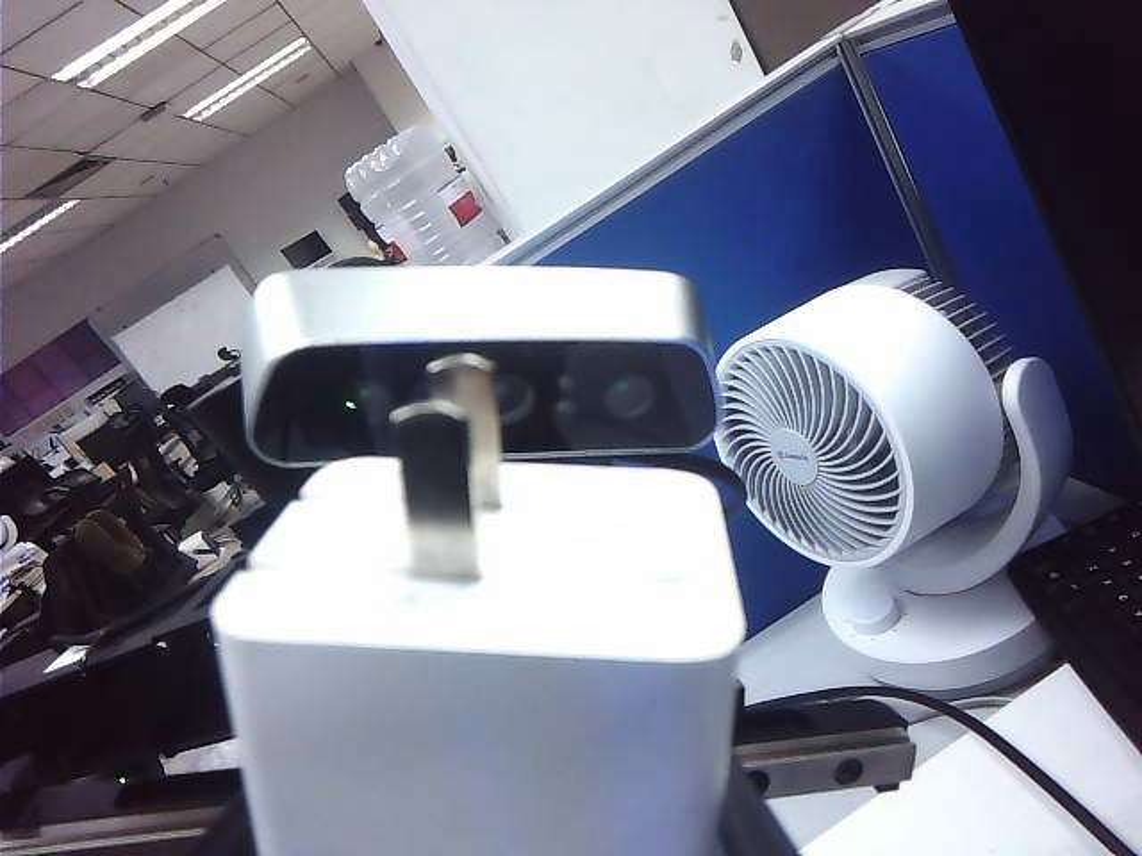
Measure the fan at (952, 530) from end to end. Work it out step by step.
Actual span ~ 29.4 cm
Edge pixels: (819, 296), (1030, 667)
Apparent span = sqrt((1030 - 819)**2 + (667 - 296)**2) = 427 px
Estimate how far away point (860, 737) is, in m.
0.179
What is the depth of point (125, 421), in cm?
453.7
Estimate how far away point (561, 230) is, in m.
0.643
